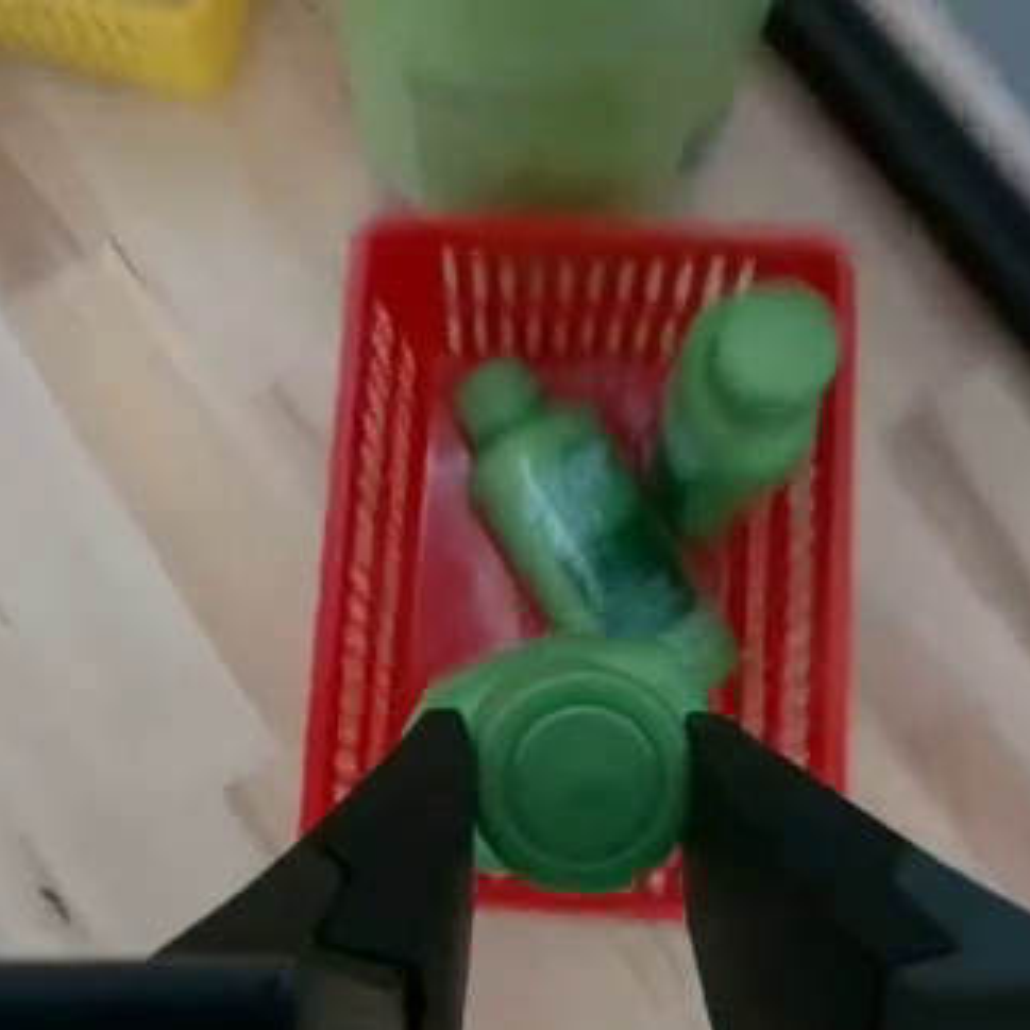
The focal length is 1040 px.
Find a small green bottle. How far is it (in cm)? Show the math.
Position in the image: (575, 703)
Opposite edges: (538, 642), (632, 883)
Span in the image = sqrt((632 - 538)**2 + (883 - 642)**2) = 259 px
True span ~ 2.4 cm
Distance from the camera = focal length * true span / span in the image = 1040 * 2.4 / 259 = 9.6 cm
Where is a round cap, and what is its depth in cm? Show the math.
Position in the image: (779, 333)
Opposite edges: (712, 350), (837, 350)
Span in the image = 837 - 712 = 125 px
True span ~ 2.3 cm
Distance from the camera = focal length * true span / span in the image = 1040 * 2.3 / 125 = 19.1 cm
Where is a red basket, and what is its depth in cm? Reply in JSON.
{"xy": [575, 298], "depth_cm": 25.8}
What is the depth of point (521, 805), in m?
0.10
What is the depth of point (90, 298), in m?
0.29
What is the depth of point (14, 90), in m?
0.30
